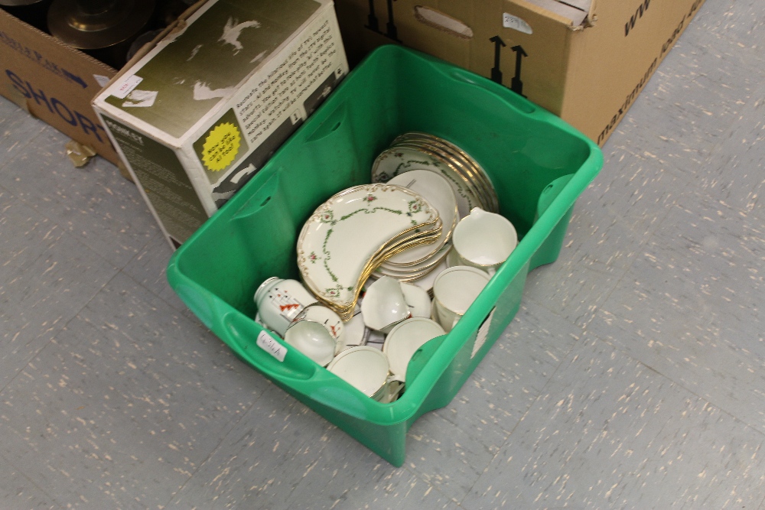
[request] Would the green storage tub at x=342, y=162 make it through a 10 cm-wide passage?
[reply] nope
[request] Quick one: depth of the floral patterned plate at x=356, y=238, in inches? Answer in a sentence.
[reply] The distance from the camera to the floral patterned plate at x=356, y=238 is 54.0 in.
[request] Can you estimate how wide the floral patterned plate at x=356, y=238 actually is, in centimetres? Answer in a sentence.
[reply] A gripper closing on the floral patterned plate at x=356, y=238 needs an opening of about 10.0 cm.
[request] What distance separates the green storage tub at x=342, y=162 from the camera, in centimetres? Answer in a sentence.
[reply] The green storage tub at x=342, y=162 appears at a camera distance of 139.3 cm.
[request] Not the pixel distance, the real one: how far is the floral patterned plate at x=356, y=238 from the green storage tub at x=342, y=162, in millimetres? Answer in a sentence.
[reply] The distance of the floral patterned plate at x=356, y=238 from the green storage tub at x=342, y=162 is about 100 mm.
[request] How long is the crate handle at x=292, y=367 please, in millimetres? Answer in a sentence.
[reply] Along its longest axis, the crate handle at x=292, y=367 measures 179 mm.
